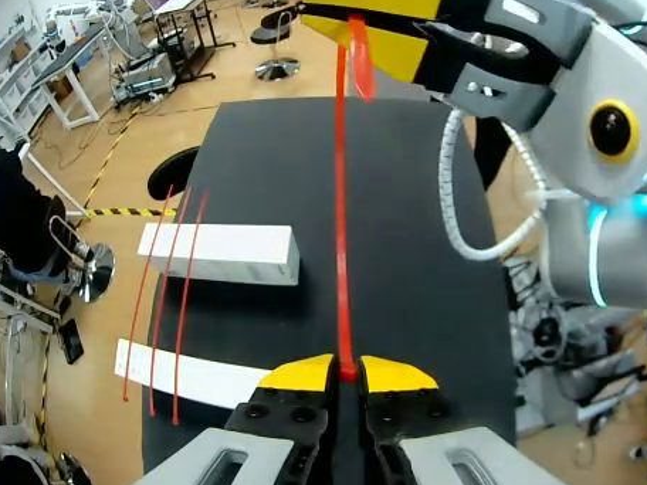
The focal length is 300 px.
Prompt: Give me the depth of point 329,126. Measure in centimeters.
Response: 71.1 cm

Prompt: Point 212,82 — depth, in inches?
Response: 84.3 in

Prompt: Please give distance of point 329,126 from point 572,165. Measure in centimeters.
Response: 66.8 cm

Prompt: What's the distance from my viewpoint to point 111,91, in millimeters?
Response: 2331 mm

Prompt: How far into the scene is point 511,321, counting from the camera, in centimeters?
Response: 105.8 cm

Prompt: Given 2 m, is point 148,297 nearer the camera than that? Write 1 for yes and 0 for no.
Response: 1

